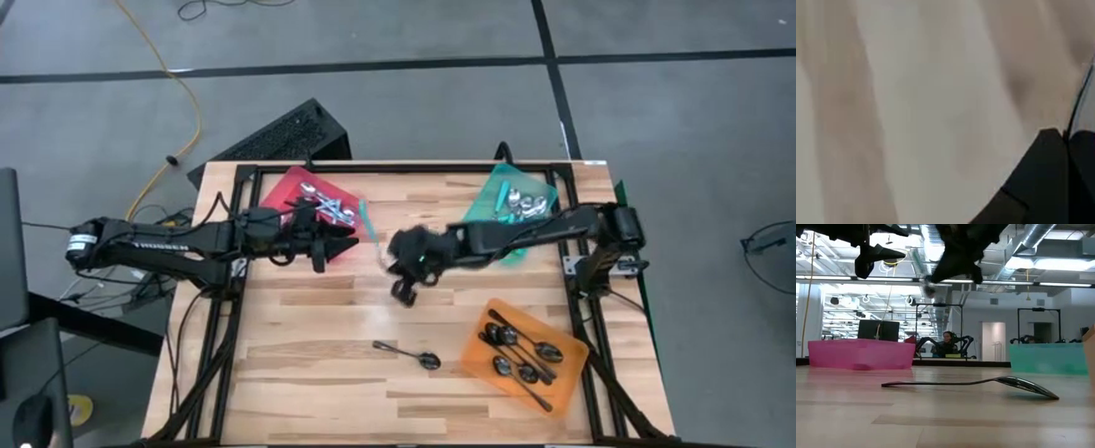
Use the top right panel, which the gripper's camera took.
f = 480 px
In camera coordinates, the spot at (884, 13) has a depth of 35 centimeters.
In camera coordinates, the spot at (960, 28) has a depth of 32 centimeters.
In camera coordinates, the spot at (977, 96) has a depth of 30 centimeters.
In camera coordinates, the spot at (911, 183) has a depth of 30 centimeters.
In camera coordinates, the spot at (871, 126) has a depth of 33 centimeters.
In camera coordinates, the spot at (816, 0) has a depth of 38 centimeters.
